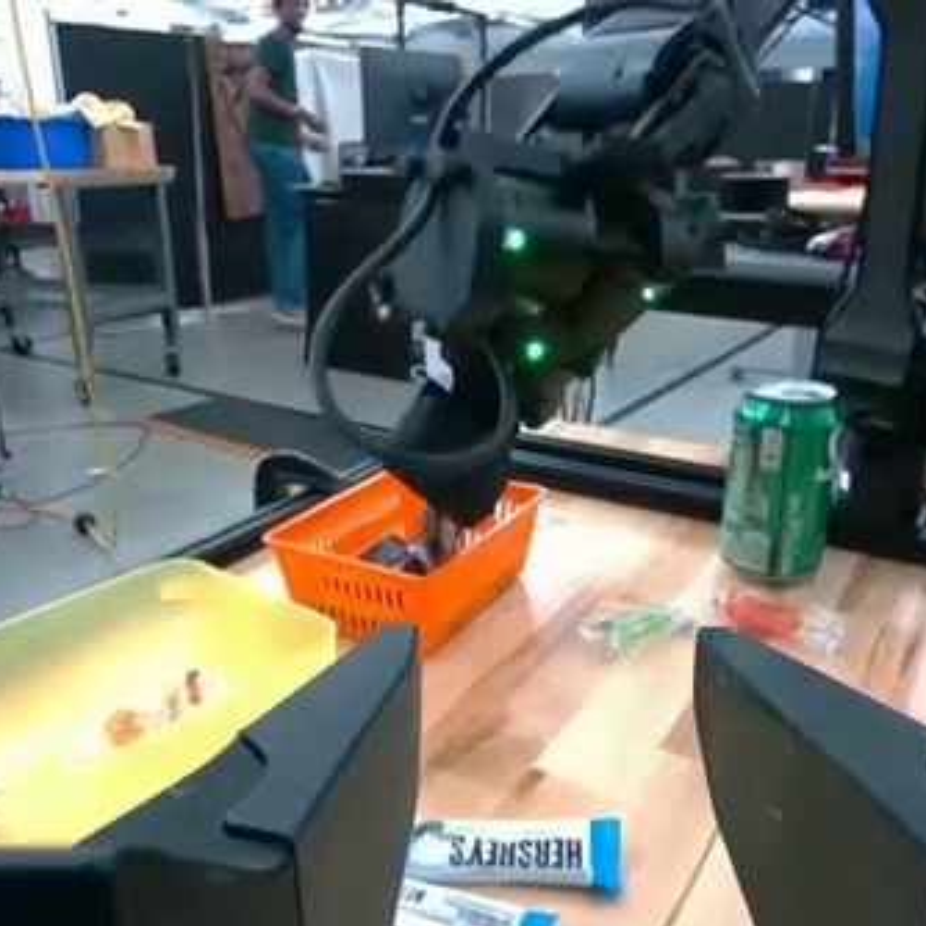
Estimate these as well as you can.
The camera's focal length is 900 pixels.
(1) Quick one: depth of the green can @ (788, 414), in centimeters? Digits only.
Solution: 53.5
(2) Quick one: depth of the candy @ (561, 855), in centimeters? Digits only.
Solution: 33.9
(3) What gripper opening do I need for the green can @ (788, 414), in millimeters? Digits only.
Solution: 65
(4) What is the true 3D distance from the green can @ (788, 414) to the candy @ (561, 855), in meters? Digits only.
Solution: 0.311
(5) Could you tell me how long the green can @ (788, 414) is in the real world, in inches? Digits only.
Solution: 5.0
